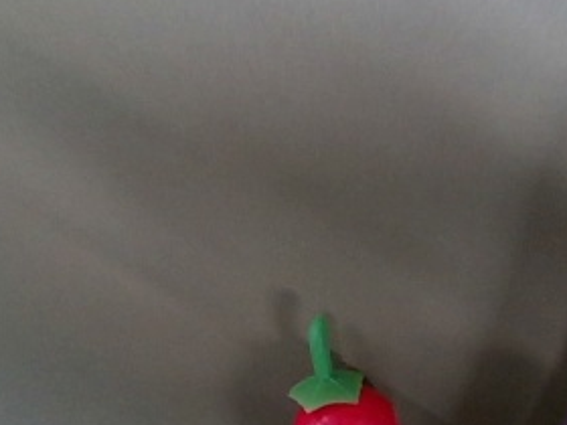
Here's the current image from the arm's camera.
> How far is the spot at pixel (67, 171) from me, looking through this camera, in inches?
8.2 inches
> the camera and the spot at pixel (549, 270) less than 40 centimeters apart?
yes
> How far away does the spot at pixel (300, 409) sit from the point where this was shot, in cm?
21.2 centimeters
